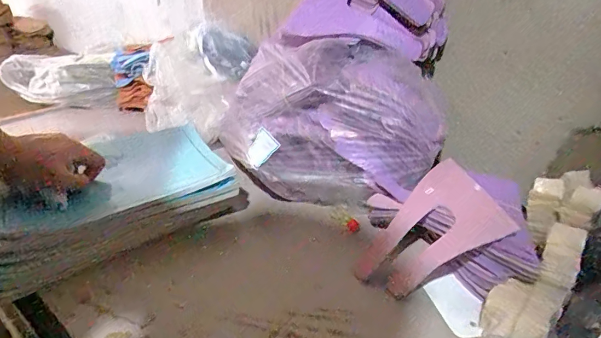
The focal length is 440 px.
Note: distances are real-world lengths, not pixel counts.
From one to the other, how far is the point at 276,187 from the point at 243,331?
23.1 cm

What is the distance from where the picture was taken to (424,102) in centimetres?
53.9

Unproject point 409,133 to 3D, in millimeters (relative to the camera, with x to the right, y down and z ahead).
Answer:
(134, -44, 536)

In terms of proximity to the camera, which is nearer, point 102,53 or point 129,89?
point 129,89

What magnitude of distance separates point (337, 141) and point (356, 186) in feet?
0.213

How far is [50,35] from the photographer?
1.716 meters

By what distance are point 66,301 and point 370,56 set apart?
45.6 centimetres

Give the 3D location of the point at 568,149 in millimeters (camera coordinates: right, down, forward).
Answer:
(314, -23, 509)

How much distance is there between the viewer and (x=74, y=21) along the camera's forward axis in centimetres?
152.7

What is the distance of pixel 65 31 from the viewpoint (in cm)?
161.2

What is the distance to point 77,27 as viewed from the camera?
1513mm

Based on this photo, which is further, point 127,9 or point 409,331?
point 127,9

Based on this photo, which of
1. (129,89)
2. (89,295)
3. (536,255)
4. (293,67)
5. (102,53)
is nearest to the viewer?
(536,255)

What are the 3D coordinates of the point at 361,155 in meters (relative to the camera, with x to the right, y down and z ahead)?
(0.079, -0.018, 0.563)

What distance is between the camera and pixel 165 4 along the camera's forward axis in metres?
1.092

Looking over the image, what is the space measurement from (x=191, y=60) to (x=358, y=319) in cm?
55.4

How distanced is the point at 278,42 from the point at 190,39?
242 millimetres

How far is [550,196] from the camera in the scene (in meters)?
0.519

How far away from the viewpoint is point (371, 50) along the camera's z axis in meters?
0.580

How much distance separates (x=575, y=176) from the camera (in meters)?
0.520

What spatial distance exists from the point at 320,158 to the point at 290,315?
21.9cm

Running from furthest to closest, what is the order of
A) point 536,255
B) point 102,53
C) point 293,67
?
1. point 102,53
2. point 293,67
3. point 536,255

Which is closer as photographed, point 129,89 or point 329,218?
point 329,218
